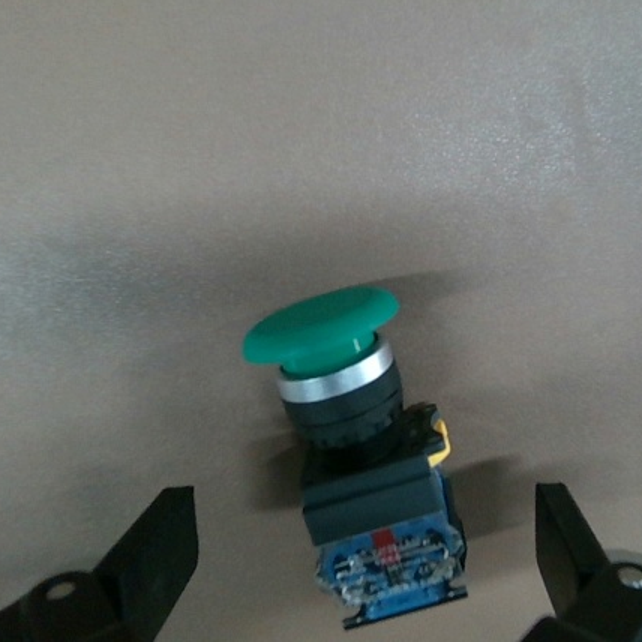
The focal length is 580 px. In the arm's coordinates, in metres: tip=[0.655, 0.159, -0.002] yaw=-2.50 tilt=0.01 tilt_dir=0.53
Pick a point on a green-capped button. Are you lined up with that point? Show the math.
Green-capped button: at (318, 335)
Where the gripper would land: (366, 495)
Error right in the picture ≈ -0.009 m
Error up in the picture ≈ 0.052 m
Picture right, in the arm's axes = (cos(yaw), sin(yaw)) = (cos(-2.50), sin(-2.50)) = (-0.801, -0.598)
Picture up, in the arm's axes = (-sin(yaw), cos(yaw)) = (0.598, -0.801)
Move = error right × picture right + error up × picture up = -0.009 × (-0.801, -0.598) + 0.052 × (0.598, -0.801) = (0.038, -0.036) m
Target = tip + move = (0.655, 0.159) + (0.038, -0.036) = (0.693, 0.123) m
Distance to move = √(0.038² + (-0.036)²) = 0.052 m
Lined up (within 0.02 m)? 0.052 ≥ 0.02, so no
